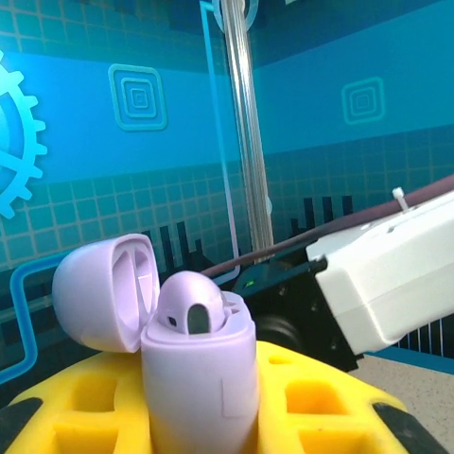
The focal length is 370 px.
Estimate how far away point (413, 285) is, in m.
0.179
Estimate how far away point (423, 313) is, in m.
0.180
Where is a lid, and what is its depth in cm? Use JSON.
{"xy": [105, 284], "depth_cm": 6.5}
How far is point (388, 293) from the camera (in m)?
0.181
